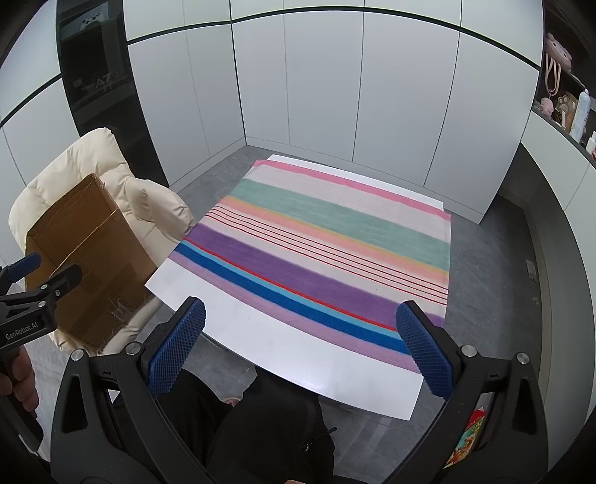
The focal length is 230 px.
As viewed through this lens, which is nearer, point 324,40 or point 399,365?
point 399,365

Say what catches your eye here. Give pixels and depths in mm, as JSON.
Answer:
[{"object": "white table", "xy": [283, 350], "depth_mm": 320}, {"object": "striped cloth", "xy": [324, 253], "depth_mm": 443}]

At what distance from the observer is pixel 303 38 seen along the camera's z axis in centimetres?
92.9

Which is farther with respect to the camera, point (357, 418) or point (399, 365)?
point (357, 418)

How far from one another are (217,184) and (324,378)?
4.395ft

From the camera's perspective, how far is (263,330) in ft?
1.124

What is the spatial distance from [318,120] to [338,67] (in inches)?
14.72

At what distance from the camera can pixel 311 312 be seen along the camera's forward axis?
36.3cm

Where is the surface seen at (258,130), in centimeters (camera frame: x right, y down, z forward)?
(-30.1, -77.6, 158.0)

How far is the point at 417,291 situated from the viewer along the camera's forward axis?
1.238 ft

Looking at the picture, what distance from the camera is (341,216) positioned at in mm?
511

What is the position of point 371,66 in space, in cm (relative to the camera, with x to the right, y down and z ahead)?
(36.4, -84.3, 88.9)

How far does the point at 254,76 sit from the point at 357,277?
148.0cm

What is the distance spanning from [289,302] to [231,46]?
1643 millimetres

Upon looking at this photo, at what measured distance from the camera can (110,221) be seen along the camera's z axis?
287 mm

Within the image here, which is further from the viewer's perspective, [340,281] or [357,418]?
[357,418]

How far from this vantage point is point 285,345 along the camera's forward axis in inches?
12.83

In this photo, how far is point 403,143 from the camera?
3.596 ft
